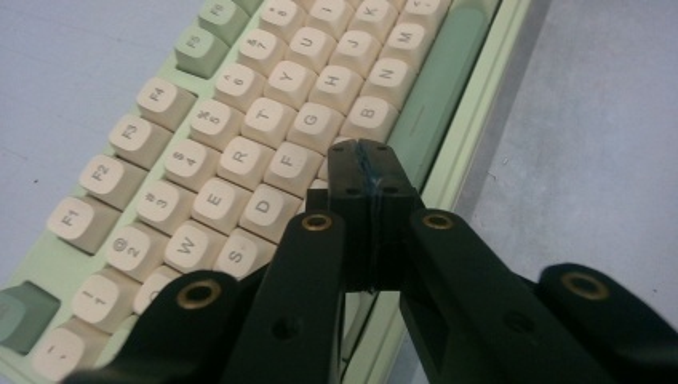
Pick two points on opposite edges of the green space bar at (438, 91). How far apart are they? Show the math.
Real size ≈ 1.7 cm
Edge pixels: (415, 82), (458, 100)
Size in the image = √((458 - 415)² + (100 - 82)²) = 47 px
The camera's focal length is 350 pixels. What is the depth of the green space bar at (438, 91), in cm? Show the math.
Depth = focal length · real size / size in the image = 350 · 1.7 / 47 = 12.7 cm
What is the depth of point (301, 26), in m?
0.15
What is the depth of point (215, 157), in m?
0.13
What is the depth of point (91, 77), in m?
0.21
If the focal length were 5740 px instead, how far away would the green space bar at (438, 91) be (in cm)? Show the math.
Depth = focal length · real size / size in the image = 5740 · 1.7 / 47 = 207.6 cm
